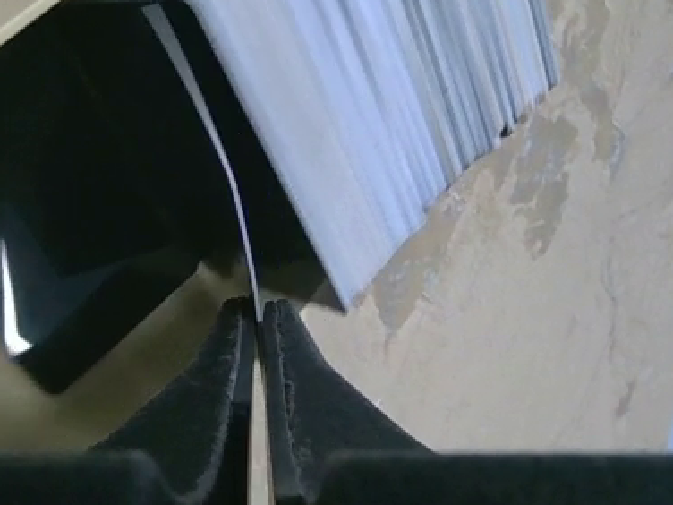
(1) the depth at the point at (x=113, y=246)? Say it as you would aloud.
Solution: Seven inches.
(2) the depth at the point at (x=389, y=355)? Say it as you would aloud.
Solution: Twelve inches.
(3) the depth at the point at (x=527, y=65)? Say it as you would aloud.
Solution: Eight inches.
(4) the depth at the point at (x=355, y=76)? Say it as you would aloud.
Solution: Six inches.
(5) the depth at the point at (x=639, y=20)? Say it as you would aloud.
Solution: Thirteen inches.
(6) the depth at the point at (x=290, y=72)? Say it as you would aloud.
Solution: Six inches.
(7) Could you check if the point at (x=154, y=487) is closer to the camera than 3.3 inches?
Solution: Yes.
